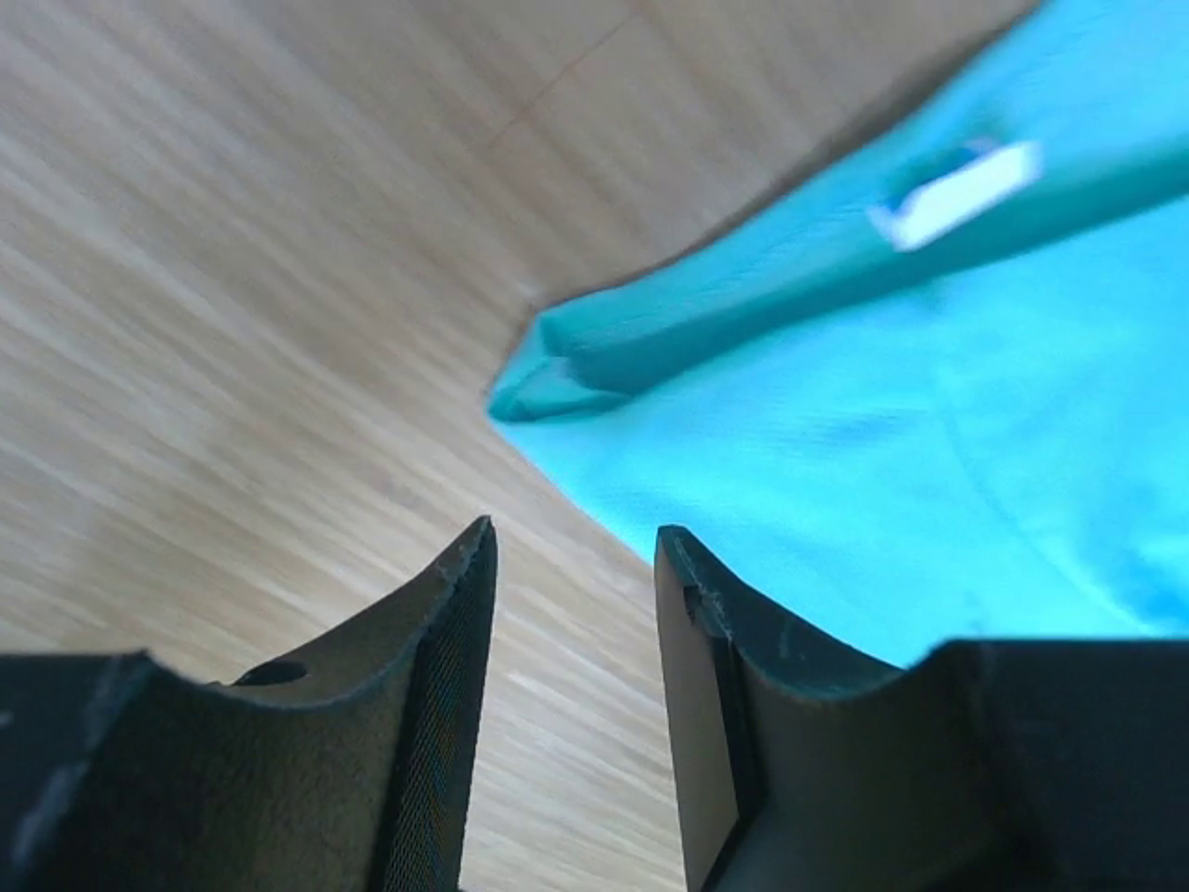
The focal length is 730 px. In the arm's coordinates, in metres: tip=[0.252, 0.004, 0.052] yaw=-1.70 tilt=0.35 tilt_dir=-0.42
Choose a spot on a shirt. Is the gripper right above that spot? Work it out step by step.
Shirt: pixel (558, 363)
Where the gripper would land: (565, 445)
Gap right in the picture ≈ -0.001 m
Gap up in the picture ≈ 0.022 m
Picture right, in the arm's axes = (cos(yaw), sin(yaw)) = (cos(-1.70), sin(-1.70)) = (-0.129, -0.992)
Picture up, in the arm's axes = (-sin(yaw), cos(yaw)) = (0.992, -0.129)
Move = gap right * picture right + gap up * picture up = -0.001 * (-0.129, -0.992) + 0.022 * (0.992, -0.129) = (0.022, -0.002) m
Target = tip + move = (0.252, 0.004) + (0.022, -0.002) = (0.274, 0.002) m
Length of the move = sqrt(0.022^2 + (-0.002)^2) = 0.022 m
Lined up (within 0.02 m)? 0.022 >= 0.02, so no
